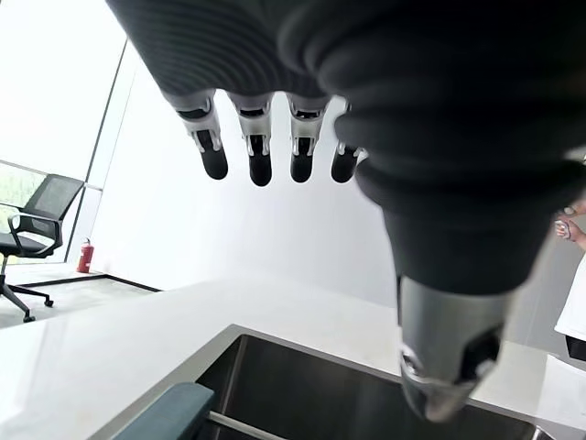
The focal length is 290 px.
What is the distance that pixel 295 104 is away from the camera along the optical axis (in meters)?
0.13

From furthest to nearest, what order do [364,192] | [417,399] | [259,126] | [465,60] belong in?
[259,126] > [417,399] > [364,192] > [465,60]

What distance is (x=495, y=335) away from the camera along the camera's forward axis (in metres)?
0.08

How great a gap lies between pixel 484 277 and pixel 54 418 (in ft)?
0.73

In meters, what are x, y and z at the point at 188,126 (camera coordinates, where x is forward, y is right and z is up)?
(0.137, -0.053, 0.052)

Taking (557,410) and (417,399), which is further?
(557,410)

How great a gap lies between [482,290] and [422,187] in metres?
0.03

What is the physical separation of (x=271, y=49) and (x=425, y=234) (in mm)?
54

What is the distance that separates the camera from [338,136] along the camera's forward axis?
6.6 centimetres

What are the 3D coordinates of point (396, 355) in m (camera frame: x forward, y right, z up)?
(0.483, 0.164, -0.200)

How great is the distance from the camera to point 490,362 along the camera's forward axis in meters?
0.09

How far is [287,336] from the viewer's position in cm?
42.7

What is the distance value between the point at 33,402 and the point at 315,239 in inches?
94.72

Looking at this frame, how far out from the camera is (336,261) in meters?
2.51

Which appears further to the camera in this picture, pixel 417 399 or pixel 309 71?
pixel 417 399

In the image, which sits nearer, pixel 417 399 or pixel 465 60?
pixel 465 60

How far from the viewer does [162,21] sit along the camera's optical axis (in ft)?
0.21

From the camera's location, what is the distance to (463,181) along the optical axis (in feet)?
0.17

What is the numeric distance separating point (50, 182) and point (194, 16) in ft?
9.42

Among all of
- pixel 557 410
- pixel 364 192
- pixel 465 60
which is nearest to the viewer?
pixel 465 60

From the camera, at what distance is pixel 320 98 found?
0.367 ft

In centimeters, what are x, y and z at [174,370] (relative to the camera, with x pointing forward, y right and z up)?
(25.0, -10.9, -11.7)

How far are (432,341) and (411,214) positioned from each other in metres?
0.04
